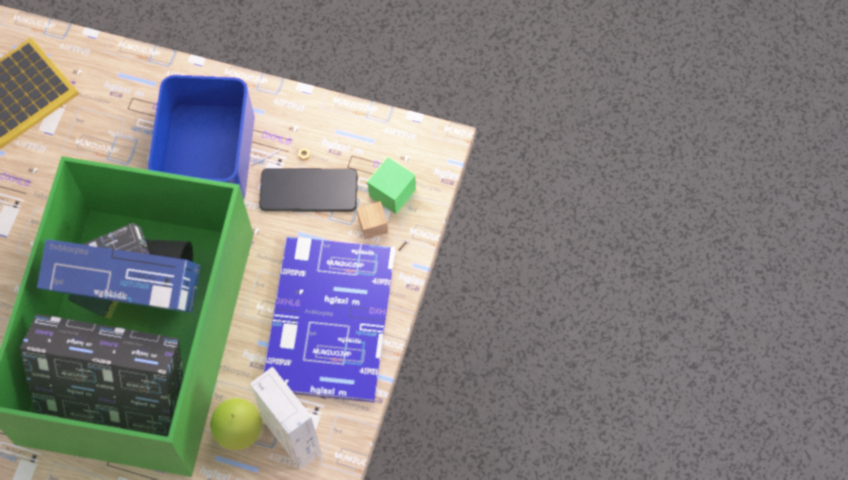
Is the box at 119,276 less than 0.91 m out from the lens?
Nope
How far from the camera would you say the bin at 203,129 is, in metres? Digits only.
2.39
Along the viewing direction, how far away is the spot at pixel 400,241, in metres? Digits only.
2.31
Camera distance of the phone at 308,190, in metres? Digits only.
2.34
The spot at pixel 23,132 and the spot at pixel 846,400: which one is nearer to the camera?
spot at pixel 23,132
Find the distance between the spot at pixel 135,276 and the phone at 308,190. [metres] Digits only.
0.36
Kindly provide the distance between the bin at 203,129 and the box at 119,276. [metres] Digits only.
0.39
Give an estimate of the distance between the spot at pixel 23,132 and the spot at pixel 739,299. [metres] Digits only.
1.37
